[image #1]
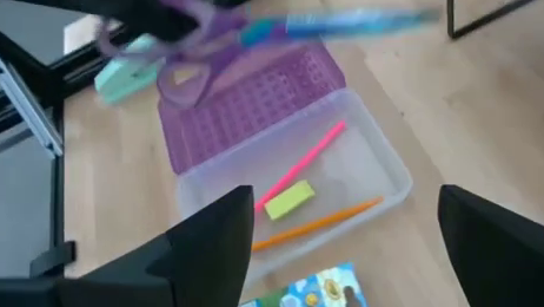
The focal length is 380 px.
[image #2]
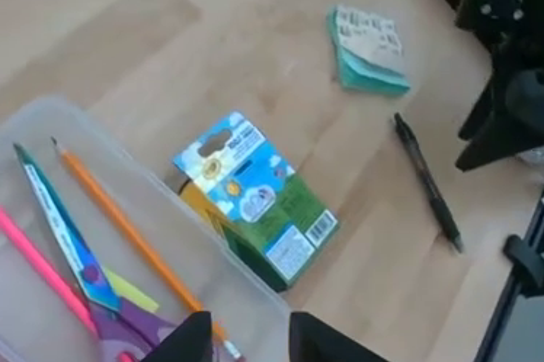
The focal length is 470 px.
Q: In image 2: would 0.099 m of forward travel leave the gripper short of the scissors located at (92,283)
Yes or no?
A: Yes
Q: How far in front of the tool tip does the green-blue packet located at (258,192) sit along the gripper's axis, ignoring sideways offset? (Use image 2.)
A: 0.223 m
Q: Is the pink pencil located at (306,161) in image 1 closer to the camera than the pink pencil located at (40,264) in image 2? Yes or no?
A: No
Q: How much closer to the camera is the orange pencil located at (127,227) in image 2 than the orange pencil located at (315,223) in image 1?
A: 0.063 m
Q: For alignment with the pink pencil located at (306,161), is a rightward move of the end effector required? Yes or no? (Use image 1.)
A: No
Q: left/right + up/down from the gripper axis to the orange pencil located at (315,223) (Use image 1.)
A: Left by 0.004 m, down by 0.152 m
